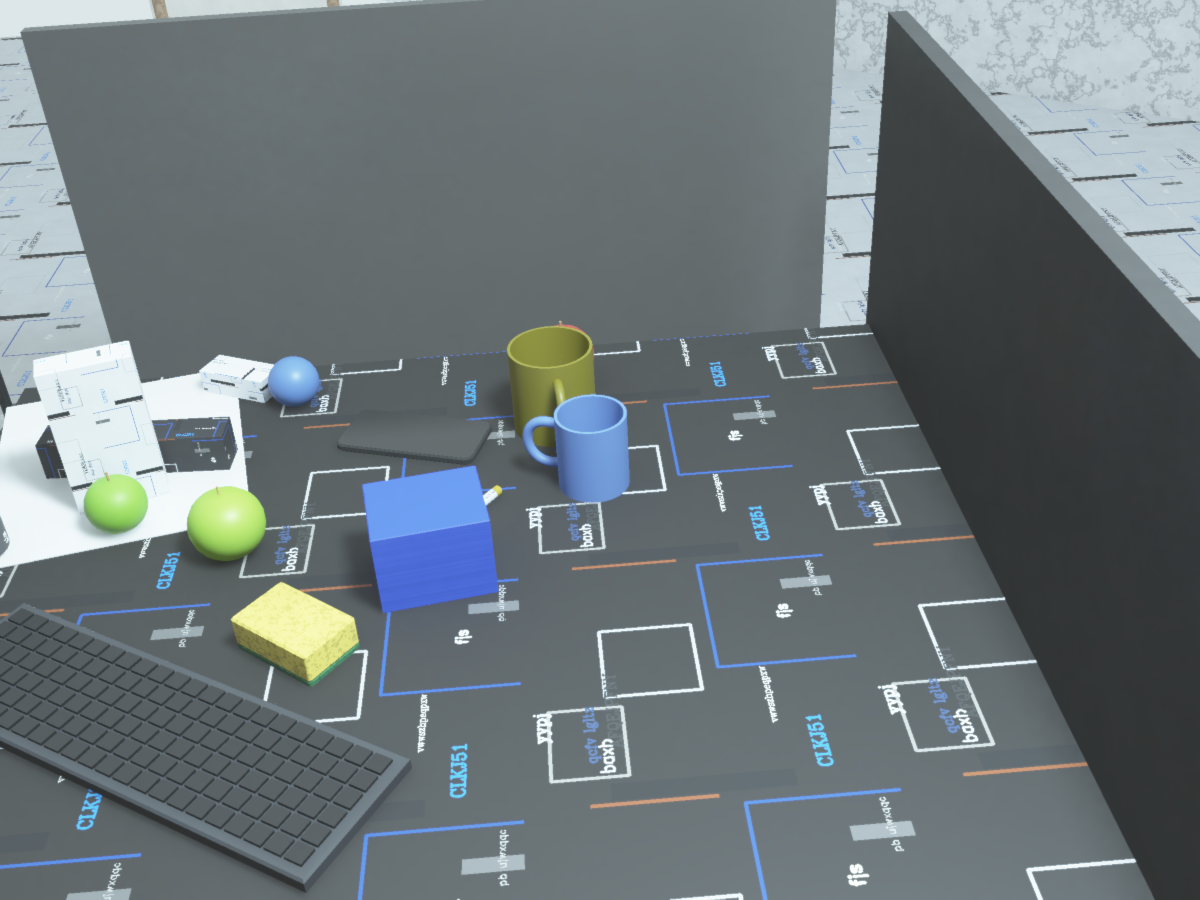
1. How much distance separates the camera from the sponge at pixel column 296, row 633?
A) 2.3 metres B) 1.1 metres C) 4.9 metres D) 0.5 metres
B
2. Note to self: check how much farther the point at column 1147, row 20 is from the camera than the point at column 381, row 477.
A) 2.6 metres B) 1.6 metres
A
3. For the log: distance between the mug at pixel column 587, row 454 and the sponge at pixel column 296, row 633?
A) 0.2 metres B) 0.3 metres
B
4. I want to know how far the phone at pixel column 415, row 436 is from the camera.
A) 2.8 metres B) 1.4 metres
B
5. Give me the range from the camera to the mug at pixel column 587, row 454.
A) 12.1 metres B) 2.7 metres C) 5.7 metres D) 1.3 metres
D
